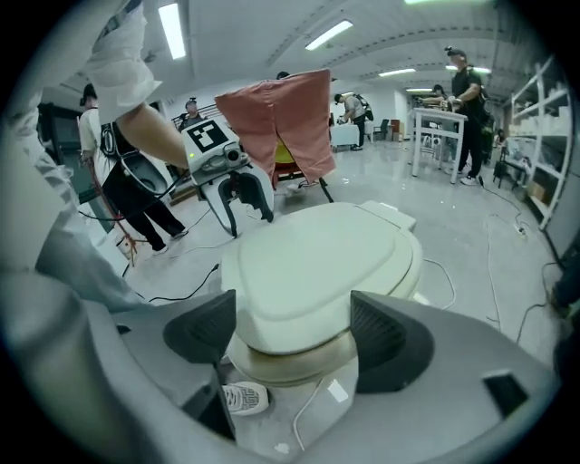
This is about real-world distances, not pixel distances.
line length the spot at (251, 142) to the spot at (207, 285): 34 inches
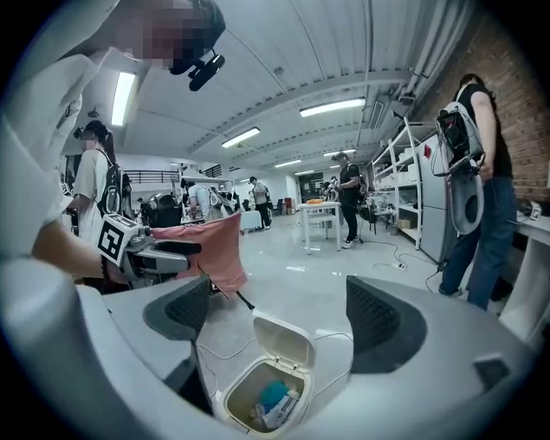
line length the spot at (292, 173) to the pink cloth seen at (214, 250): 192 inches
